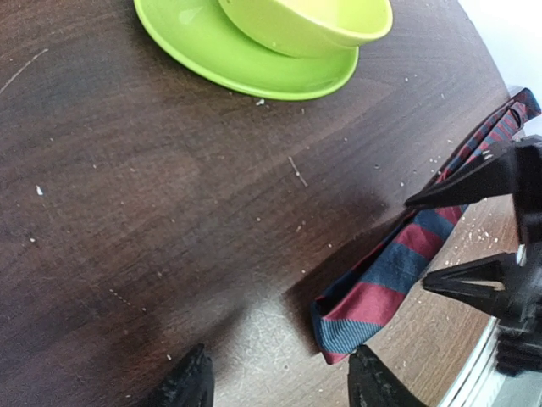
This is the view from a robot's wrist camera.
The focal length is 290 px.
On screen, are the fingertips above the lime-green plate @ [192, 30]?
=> No.
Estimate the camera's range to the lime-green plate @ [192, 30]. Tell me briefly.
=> The lime-green plate is at a depth of 13.0 centimetres.
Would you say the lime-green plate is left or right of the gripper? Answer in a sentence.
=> The side of the gripper that the lime-green plate is on is the left.
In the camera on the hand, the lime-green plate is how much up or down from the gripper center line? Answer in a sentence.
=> The up/down move of the end effector in its own frame that lines it up with the lime-green plate is 12.4 centimetres up.
